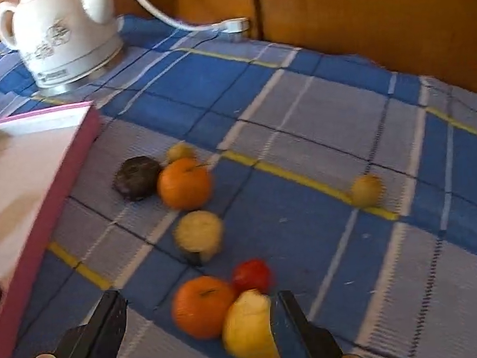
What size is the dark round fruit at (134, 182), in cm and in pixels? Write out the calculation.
Actual size ≈ 4.0 cm
Edge pixels: (130, 200), (142, 156)
Apparent size = sqrt((142 - 130)^2 + (200 - 156)^2) = 46 px
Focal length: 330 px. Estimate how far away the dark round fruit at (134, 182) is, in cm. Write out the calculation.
Distance = focal length * actual size / apparent size = 330 * 4.0 / 46 = 28.7 cm
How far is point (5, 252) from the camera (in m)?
0.275
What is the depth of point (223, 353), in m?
0.201
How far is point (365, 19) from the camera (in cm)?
33.2
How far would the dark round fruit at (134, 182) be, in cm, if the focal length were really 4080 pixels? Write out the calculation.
Distance = focal length * actual size / apparent size = 4080 * 4.0 / 46 = 354.8 cm
